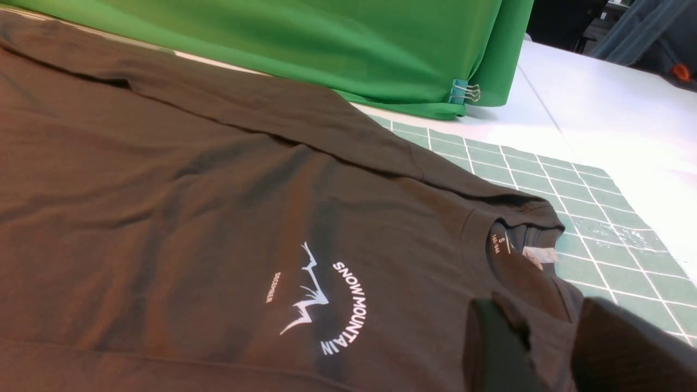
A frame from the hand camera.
Q1. distance from camera to the surface at x=434, y=193, in centimeters?
A1. Roughly 48 cm.

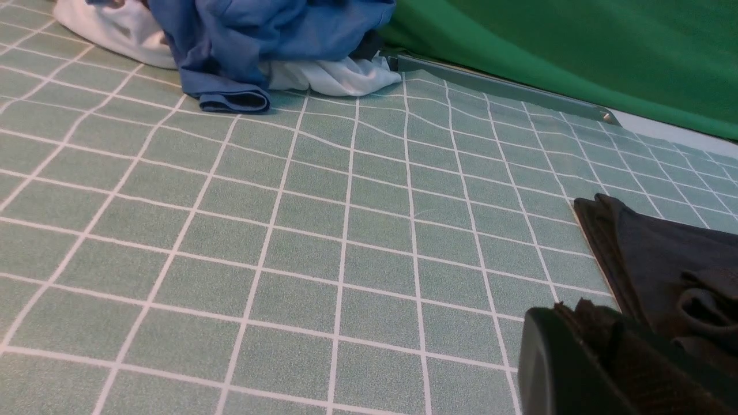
Q2. distance from camera to the surface at x=123, y=329, in centimeters?
A2. Roughly 27 cm.

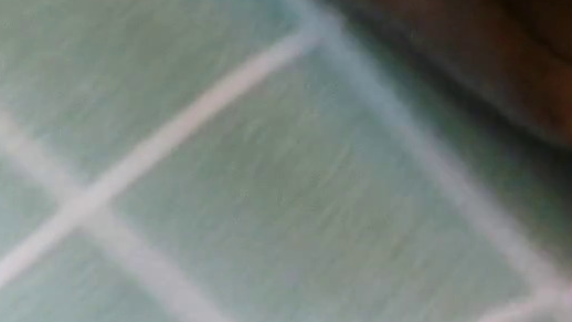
Q3. distance from camera to the surface at x=464, y=125, in centimeters?
A3. Roughly 13 cm.

